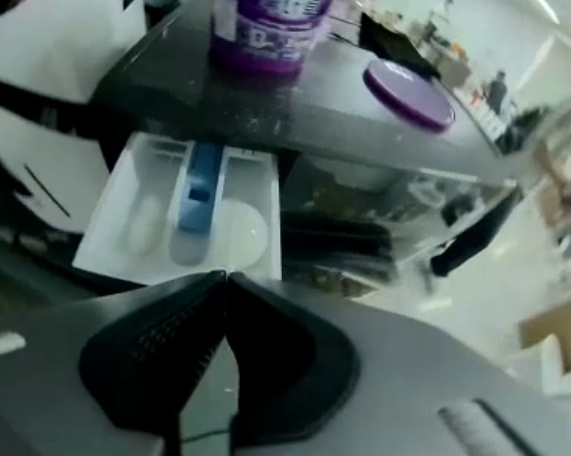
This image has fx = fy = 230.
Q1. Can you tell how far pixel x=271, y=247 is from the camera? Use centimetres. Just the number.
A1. 19.1

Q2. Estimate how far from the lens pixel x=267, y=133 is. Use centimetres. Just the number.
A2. 18.2

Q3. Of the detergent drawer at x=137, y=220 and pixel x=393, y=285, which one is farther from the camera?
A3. pixel x=393, y=285

